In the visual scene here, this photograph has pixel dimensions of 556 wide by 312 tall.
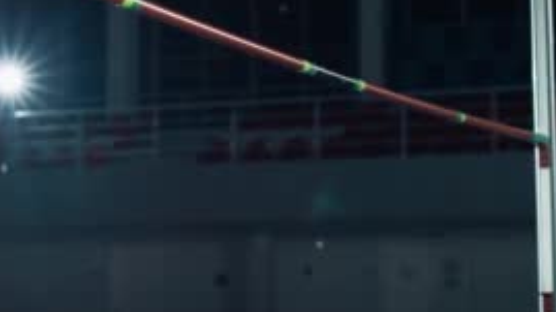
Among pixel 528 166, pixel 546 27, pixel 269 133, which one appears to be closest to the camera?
pixel 546 27

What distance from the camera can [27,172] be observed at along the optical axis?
44.8 feet

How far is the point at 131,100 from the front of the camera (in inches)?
628

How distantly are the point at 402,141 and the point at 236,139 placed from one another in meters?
1.81

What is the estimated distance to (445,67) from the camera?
15644 mm

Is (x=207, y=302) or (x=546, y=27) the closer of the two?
(x=546, y=27)

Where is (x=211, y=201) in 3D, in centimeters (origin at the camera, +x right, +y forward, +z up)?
(-68, 1329, -46)

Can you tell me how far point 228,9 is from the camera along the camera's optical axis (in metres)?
16.4

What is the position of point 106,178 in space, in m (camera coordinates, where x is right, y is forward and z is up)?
(-1.78, 13.43, -0.24)

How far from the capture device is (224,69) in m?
16.1

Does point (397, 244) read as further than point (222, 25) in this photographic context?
No

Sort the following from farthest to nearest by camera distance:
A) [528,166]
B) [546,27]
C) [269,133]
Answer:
1. [269,133]
2. [528,166]
3. [546,27]

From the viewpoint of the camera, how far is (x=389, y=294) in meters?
13.6

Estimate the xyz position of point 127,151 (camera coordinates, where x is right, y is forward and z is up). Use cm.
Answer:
(-160, 1379, 4)

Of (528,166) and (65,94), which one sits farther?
(65,94)

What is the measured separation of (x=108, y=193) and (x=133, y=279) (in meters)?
1.26

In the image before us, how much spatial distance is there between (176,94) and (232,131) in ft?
8.82

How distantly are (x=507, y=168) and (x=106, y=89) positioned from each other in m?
5.75

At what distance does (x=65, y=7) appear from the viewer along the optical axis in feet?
54.7

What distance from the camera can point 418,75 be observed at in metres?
15.6

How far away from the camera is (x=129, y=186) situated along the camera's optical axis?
1339cm

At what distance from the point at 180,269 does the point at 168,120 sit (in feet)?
7.35

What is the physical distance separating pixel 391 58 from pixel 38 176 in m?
4.51
